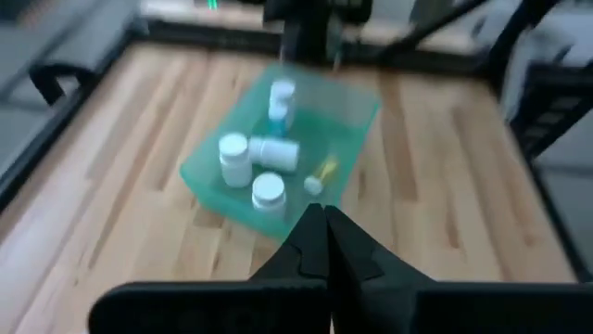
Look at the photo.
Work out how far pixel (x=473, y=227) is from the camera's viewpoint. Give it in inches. 16.5in from the camera.
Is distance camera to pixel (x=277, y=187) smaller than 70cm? Yes.
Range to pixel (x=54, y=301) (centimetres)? 33.7cm or so.
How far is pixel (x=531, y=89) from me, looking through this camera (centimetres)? 57.7cm, roughly.
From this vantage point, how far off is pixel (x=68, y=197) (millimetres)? About 418mm from the camera.
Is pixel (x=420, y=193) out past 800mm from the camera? No.
